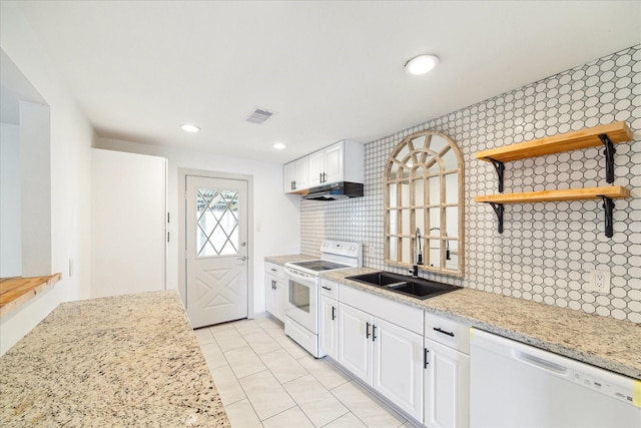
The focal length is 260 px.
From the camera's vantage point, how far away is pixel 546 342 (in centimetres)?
114

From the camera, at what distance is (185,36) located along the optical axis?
125 centimetres

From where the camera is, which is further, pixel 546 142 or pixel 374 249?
pixel 374 249

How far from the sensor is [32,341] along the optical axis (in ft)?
3.24

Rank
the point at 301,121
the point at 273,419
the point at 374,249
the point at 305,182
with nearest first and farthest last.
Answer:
the point at 273,419, the point at 301,121, the point at 374,249, the point at 305,182

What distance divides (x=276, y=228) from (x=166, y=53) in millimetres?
2797

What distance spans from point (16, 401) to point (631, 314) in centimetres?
242

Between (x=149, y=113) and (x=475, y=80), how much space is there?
243 centimetres

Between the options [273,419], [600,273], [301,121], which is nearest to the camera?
[600,273]

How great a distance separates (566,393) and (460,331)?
461 millimetres

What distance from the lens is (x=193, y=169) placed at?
3.34 m

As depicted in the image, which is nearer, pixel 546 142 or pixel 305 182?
pixel 546 142

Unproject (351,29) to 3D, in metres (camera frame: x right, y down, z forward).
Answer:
(0.14, -0.85, 1.21)

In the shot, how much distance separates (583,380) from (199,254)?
140 inches

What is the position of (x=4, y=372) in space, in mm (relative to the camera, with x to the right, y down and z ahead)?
(-949, 475, 784)

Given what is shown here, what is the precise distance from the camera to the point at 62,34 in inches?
48.6

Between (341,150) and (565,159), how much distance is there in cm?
182

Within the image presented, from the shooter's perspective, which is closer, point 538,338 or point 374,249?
point 538,338

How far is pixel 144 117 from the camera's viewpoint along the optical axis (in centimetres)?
223

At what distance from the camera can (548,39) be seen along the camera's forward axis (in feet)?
4.16

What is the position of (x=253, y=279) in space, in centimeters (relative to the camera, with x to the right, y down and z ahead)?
(-96, 93, 375)

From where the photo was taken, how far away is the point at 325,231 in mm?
3598

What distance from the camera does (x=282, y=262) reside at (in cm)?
343
